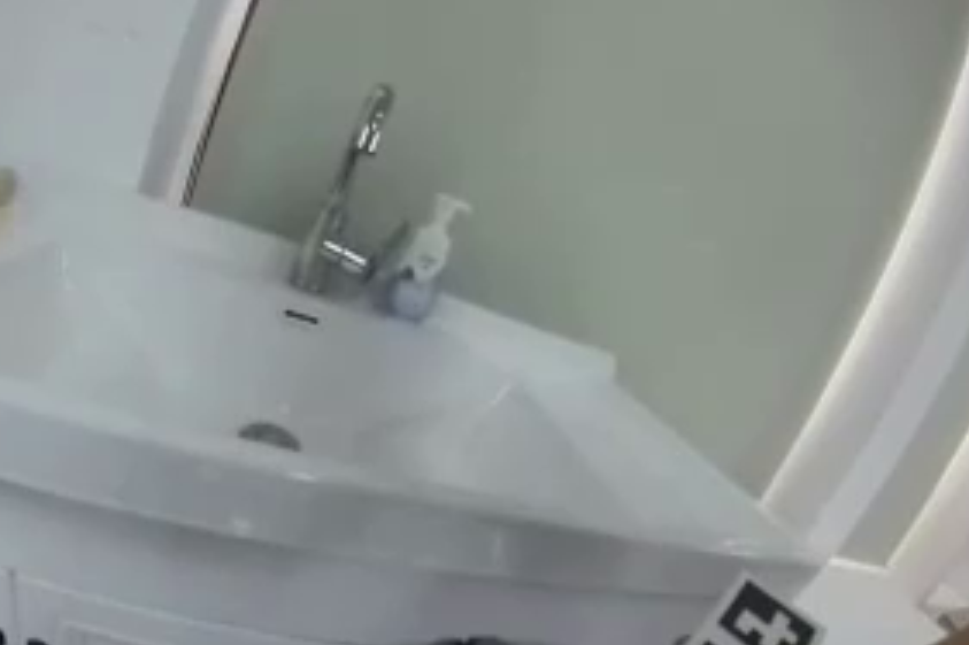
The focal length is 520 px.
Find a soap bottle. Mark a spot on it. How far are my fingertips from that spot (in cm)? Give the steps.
Where the fingertips would meet: at (486, 638), depth: about 11.0 cm
Soap bottle: at (415, 267), depth: about 65.7 cm
Forward = object depth - fingertip depth = 65.7 - 11.0 = 54.7 cm
Right of the fingertips: about -5.3 cm
Down from the fingertips: about -22.4 cm
Total distance = sqrt(forward^2 + right^2 + down^2) = sqrt(54.7^2 + (-5.3)^2 + (-22.4)^2) = 59.3 cm
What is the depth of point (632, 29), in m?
0.782
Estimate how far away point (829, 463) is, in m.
1.211
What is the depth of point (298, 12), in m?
0.682
